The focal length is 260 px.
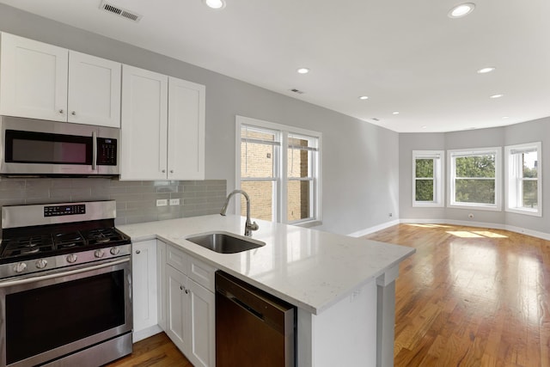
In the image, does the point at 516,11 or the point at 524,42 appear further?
the point at 524,42

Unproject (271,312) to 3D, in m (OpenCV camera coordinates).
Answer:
(-0.01, 0.55, 1.13)

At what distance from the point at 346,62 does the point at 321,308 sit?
2.78 meters

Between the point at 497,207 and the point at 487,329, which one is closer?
the point at 487,329

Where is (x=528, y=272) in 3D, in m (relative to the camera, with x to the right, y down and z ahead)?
(3.72, 1.31, 3.86)

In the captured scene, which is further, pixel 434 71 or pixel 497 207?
pixel 497 207

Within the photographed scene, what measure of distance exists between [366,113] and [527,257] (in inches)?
150

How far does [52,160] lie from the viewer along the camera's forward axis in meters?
1.92

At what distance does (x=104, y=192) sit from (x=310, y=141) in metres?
3.34

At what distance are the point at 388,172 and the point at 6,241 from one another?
7283 mm

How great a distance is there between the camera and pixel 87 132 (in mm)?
2057

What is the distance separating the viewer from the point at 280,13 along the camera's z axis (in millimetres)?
2105

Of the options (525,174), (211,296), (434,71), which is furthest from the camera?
(525,174)

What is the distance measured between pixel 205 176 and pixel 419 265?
11.6 ft

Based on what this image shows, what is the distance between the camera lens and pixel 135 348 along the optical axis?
2.13m

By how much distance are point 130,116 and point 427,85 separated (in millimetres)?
3810

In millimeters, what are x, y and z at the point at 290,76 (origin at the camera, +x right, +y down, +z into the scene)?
(207, -1389, 3434)

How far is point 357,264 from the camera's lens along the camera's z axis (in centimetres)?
146

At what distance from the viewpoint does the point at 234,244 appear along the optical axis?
7.22ft

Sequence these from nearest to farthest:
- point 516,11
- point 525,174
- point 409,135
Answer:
point 516,11 < point 525,174 < point 409,135

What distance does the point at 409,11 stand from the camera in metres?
2.06

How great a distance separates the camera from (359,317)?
4.45 feet

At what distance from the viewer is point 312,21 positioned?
221cm
